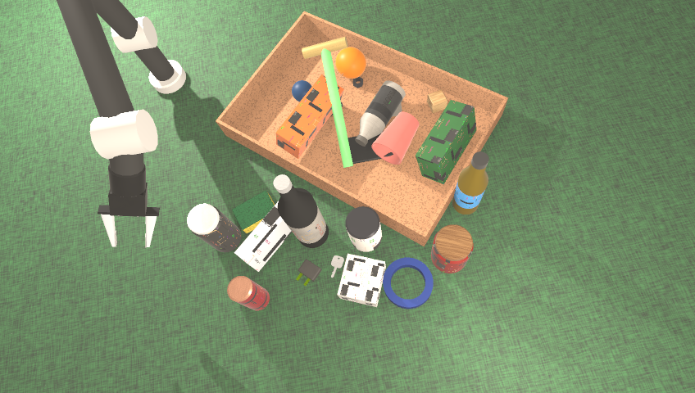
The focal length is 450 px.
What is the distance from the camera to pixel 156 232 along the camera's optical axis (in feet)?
3.696

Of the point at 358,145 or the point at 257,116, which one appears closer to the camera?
the point at 358,145

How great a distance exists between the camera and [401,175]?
110.4 cm

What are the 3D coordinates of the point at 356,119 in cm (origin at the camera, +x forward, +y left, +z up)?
(117.9, -2.3, 20.0)

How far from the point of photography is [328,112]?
3.650 ft

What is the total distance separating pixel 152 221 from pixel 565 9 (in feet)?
3.896

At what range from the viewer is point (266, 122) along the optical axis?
1.208 meters

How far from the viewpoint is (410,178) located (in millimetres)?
1099

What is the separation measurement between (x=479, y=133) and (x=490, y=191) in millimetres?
159

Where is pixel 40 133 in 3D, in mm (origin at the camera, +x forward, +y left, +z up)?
(1286, 876, 179)

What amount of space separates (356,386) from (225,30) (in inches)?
41.52

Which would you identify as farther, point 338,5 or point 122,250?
point 338,5

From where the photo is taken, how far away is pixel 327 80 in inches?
43.18

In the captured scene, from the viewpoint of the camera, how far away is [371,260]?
981 millimetres

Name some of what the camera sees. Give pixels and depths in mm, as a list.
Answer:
- sponge (253, 211): 1078 mm
- plug (308, 271): 1028 mm
- box (361, 280): 968 mm
- cup (396, 138): 1054 mm

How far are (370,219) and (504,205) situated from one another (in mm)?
329

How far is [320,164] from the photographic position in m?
1.141

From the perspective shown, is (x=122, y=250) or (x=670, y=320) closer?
(x=670, y=320)
